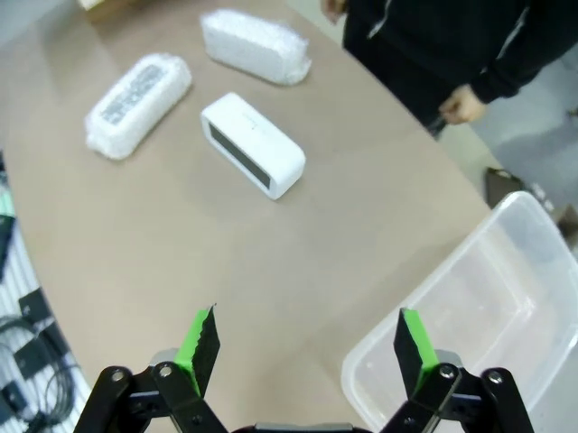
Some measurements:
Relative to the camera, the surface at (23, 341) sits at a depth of 18 inches.
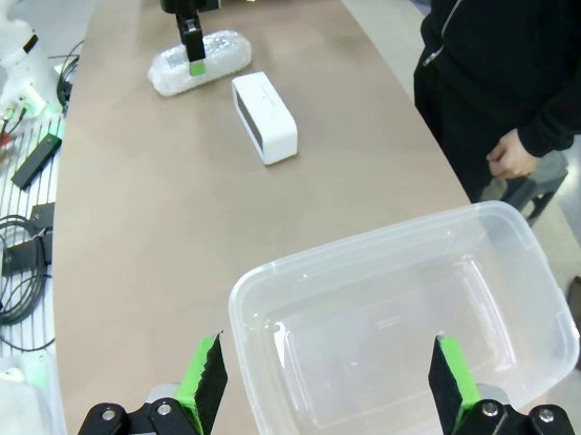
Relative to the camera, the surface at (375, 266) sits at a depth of 16 inches.
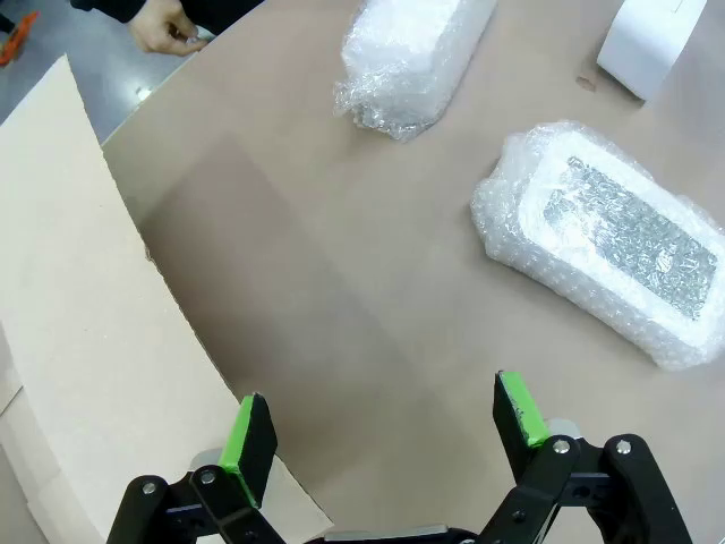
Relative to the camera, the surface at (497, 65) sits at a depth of 10 inches.
